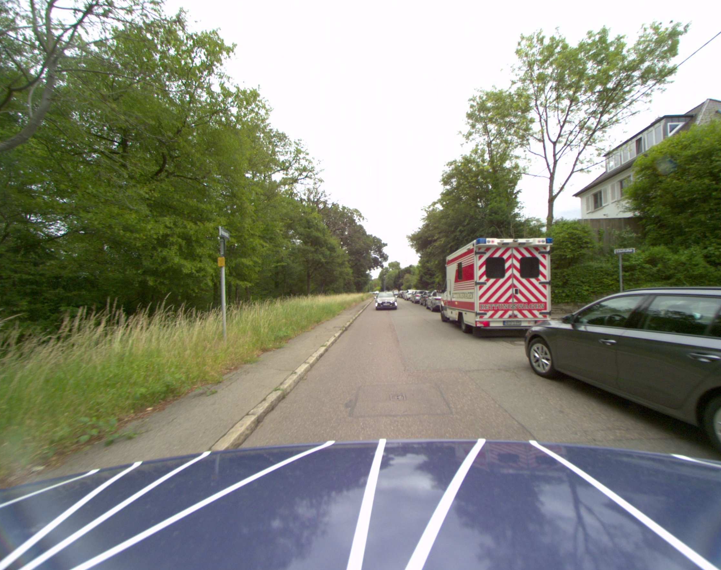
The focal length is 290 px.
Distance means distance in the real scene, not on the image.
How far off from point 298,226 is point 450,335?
2018 centimetres

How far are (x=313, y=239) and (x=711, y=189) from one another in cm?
2452

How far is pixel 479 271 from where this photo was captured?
8059mm

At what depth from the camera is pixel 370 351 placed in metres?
7.97

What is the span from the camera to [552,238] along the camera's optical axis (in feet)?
46.3

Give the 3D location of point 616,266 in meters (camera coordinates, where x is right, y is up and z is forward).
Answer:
(11.76, 0.84, 12.52)

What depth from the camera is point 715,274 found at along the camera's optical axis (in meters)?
10.7

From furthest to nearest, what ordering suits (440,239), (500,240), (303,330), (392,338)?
1. (440,239)
2. (500,240)
3. (303,330)
4. (392,338)

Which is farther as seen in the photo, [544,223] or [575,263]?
[544,223]

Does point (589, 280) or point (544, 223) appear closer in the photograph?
point (589, 280)

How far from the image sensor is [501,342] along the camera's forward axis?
832cm

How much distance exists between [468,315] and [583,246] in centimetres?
869

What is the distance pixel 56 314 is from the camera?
837 centimetres

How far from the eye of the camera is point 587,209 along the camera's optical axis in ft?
76.4

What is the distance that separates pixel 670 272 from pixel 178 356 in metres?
17.5

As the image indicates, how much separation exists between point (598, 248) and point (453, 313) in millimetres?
10194

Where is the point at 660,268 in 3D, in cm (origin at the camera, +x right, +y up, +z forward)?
(1272, 72, 1142)

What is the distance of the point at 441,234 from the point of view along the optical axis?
79.4ft

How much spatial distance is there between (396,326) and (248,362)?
804cm

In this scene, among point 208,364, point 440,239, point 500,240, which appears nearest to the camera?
point 208,364

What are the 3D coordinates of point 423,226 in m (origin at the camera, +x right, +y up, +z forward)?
(6.02, 5.45, 27.15)

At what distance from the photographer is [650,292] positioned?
1166cm

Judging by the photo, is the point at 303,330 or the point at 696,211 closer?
the point at 303,330
